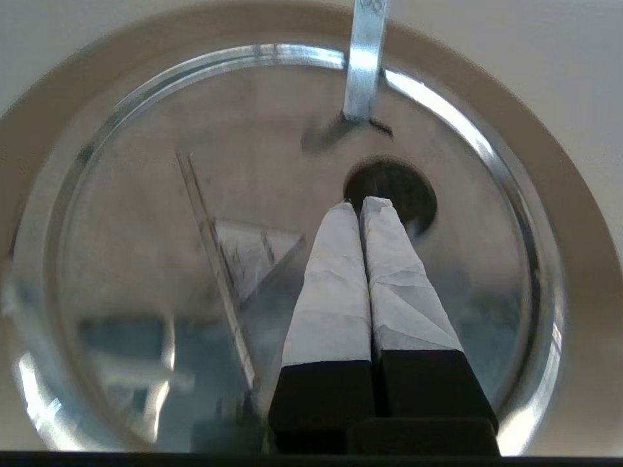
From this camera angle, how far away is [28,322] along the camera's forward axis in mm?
165

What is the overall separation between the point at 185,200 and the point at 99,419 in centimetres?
9.8

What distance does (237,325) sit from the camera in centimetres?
18.0

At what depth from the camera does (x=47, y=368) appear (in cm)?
16.0

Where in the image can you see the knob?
(401,191)

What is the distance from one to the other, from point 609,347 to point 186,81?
0.838 ft

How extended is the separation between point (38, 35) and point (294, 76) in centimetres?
14.1

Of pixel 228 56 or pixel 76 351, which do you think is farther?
pixel 228 56

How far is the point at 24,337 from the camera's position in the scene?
0.163 metres

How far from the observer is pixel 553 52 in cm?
29.0

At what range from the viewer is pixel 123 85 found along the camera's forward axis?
22.0 centimetres

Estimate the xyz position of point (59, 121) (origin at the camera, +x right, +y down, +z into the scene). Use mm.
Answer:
(-124, -55, 210)

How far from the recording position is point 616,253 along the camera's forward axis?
8.98 inches

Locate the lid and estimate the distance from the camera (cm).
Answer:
(164, 195), 20.1 cm

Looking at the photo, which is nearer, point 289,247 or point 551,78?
point 289,247

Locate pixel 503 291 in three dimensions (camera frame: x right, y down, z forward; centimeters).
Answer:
(9.5, 2.9, 20.6)

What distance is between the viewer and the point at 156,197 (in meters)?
0.200

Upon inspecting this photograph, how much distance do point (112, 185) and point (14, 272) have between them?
0.054 m
